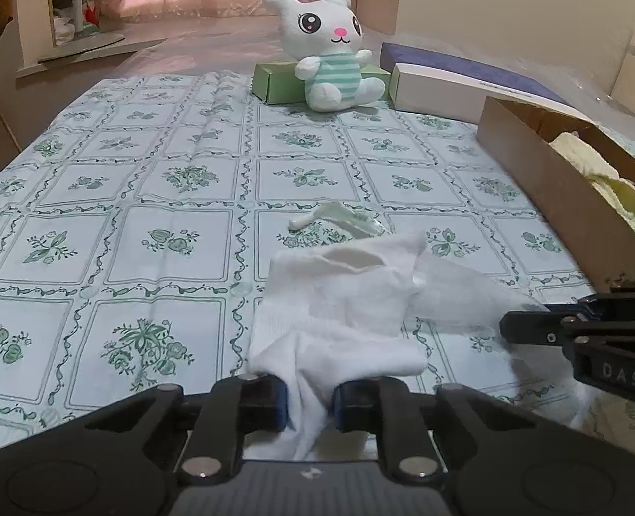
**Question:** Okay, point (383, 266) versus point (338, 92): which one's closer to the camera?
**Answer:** Point (383, 266)

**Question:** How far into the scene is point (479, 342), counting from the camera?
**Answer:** About 20.1 cm

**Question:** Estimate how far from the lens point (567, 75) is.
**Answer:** About 115.7 cm

